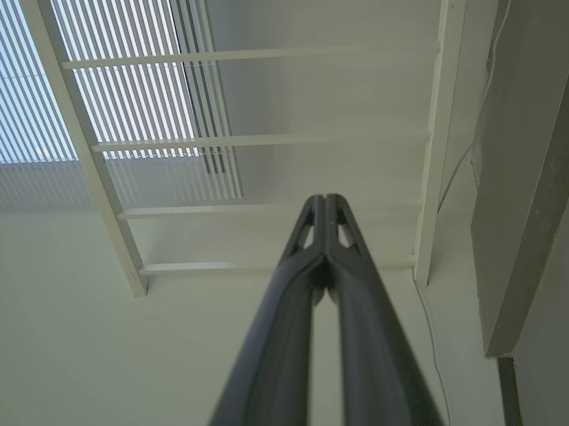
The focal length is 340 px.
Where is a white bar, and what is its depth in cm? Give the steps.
Position in the image: (429, 46)
Opposite edges: (62, 64), (438, 46)
Span in the image = √((438 - 62)² + (64 - 46)²) = 376 px
Physical span ≈ 78.6 cm
Distance from the camera = focal length × physical span / span in the image = 340 × 78.6 / 376 = 71.1 cm
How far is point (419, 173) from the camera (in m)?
1.031
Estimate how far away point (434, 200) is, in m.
0.825
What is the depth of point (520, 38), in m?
0.680
